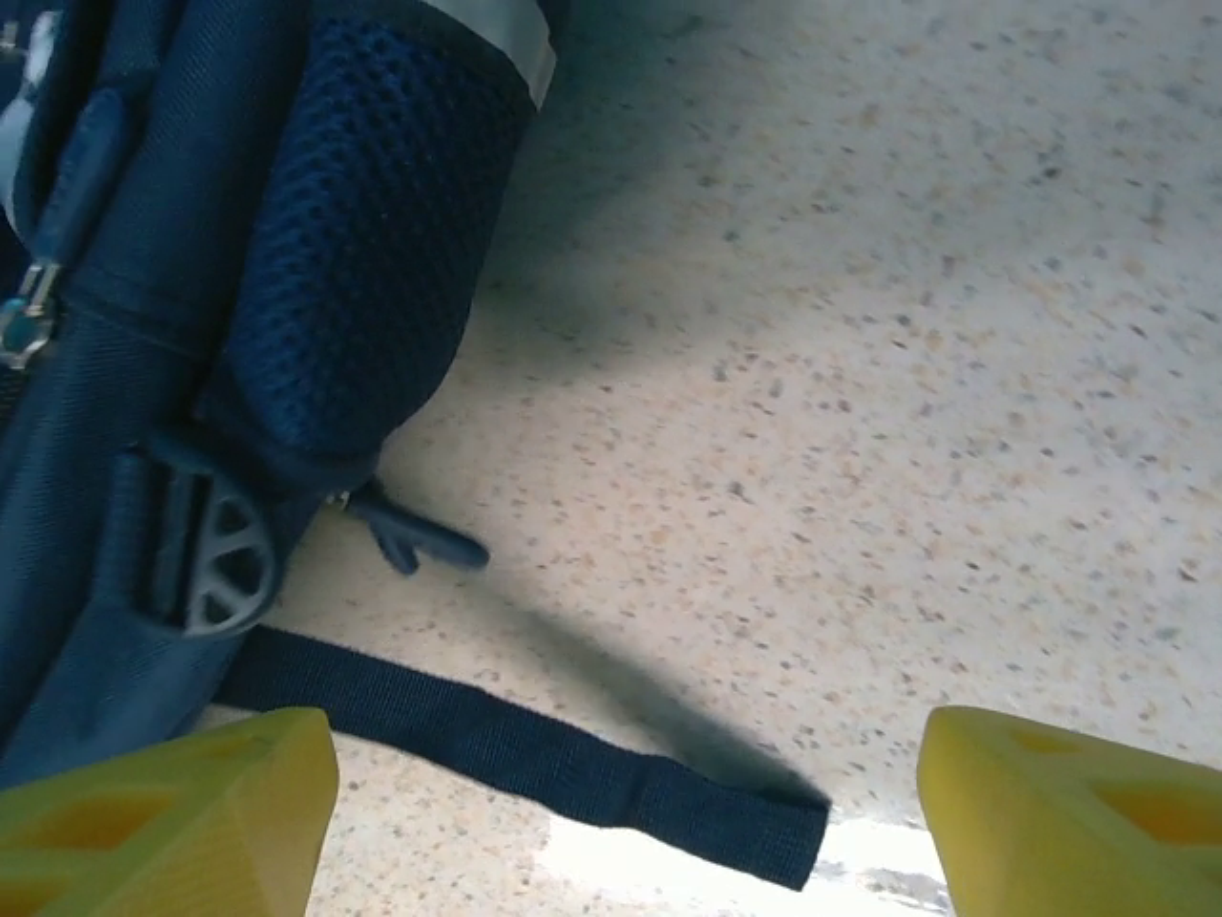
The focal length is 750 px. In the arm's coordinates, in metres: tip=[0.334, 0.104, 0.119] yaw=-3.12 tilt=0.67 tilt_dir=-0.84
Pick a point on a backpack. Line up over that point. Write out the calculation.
Backpack: at (230, 285)
Going straight down, the gripper lands at: (822, 611)
Offset right in the image ≈ -0.070 m
Offset up in the image ≈ 0.066 m
Image right, in the arm's axes = (cos(yaw), sin(yaw)) = (cos(-3.12), sin(-3.12)) = (-1.000, -0.022)
Image up, in the arm's axes = (-sin(yaw), cos(yaw)) = (0.022, -1.000)
Move = offset right * image right + offset up * image up = -0.070 * (-1.000, -0.022) + 0.066 * (0.022, -1.000) = (0.071, -0.064) m
Target = tip + move = (0.334, 0.104) + (0.071, -0.064) = (0.405, 0.040) m
Distance to move = sqrt(0.071^2 + (-0.064)^2) = 0.096 m
Lined up already (within 0.02 m)? 0.096 >= 0.02, so no
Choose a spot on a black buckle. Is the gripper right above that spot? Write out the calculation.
Black buckle: at (201, 554)
Going straight down, the gripper lands at: (822, 611)
Offset right in the image ≈ -0.074 m
Offset up in the image ≈ 0.022 m
Image right, in the arm's axes = (cos(yaw), sin(yaw)) = (cos(-3.12), sin(-3.12)) = (-1.000, -0.022)
Image up, in the arm's axes = (-sin(yaw), cos(yaw)) = (0.022, -1.000)
Move = offset right * image right + offset up * image up = -0.074 * (-1.000, -0.022) + 0.022 * (0.022, -1.000) = (0.074, -0.020) m
Target = tip + move = (0.334, 0.104) + (0.074, -0.020) = (0.408, 0.084) m
Distance to move = sqrt(0.074^2 + (-0.020)^2) = 0.077 m
Lined up (within 0.02 m)? 0.077 >= 0.02, so no
